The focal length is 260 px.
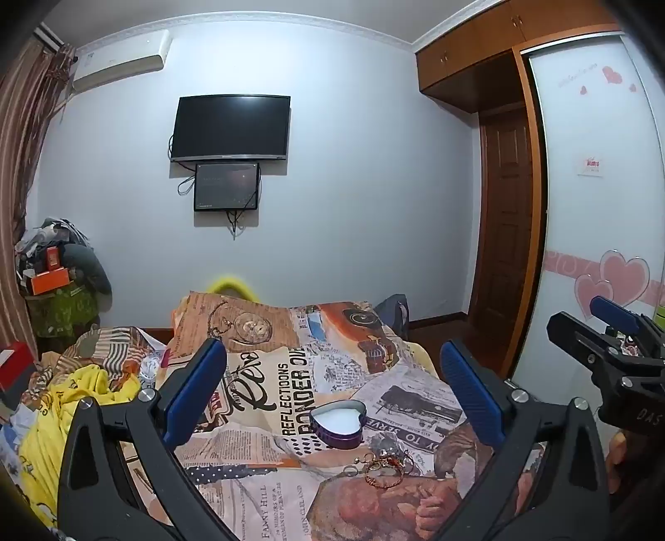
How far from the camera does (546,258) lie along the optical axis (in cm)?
95.0

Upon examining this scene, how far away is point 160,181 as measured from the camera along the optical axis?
125.2cm

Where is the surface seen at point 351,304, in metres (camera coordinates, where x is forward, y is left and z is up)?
(1.067, -0.076, -0.149)

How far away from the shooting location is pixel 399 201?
71.18 inches

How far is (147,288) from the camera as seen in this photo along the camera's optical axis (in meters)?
1.348

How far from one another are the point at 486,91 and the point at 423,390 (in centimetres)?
211.0

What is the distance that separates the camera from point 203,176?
128.4 cm

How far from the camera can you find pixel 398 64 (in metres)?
1.564

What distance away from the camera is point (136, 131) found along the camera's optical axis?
43.51 inches

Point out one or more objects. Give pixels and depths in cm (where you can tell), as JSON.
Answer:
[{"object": "orange box", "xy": [50, 279]}, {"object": "printed bed cover", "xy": [266, 399], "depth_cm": 45.1}, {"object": "purple heart-shaped tin", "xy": [339, 424], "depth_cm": 37.7}, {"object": "television", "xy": [231, 126], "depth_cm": 127.1}]

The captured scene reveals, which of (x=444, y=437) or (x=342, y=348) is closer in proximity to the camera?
(x=444, y=437)

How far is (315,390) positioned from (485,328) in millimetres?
2058

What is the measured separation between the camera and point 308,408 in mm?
444

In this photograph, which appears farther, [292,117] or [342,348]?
[292,117]

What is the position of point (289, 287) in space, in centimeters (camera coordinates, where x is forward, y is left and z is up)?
(167.3, 28.7, -12.4)

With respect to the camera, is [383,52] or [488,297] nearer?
[383,52]

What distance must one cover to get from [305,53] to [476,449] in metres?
2.153

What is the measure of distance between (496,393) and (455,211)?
7.386 ft
